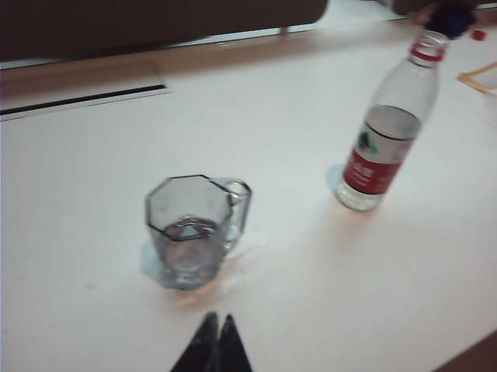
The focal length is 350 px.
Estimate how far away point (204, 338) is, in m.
0.09
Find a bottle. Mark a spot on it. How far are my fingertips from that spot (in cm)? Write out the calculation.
Where the fingertips would meet: at (220, 328), depth ≈ 9.5 cm
Bottle: at (402, 101), depth ≈ 36.2 cm
Ahead = object depth - fingertip depth = 36.2 - 9.5 = 26.7 cm
Right of the fingertips ≈ 16.0 cm
Down from the fingertips ≈ -12.6 cm
Straight-line distance = √(ahead² + right² + down²) = √(26.7² + 16.0² + (-12.6)²) = 33.6 cm
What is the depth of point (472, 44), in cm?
88.8
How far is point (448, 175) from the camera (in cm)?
54.2
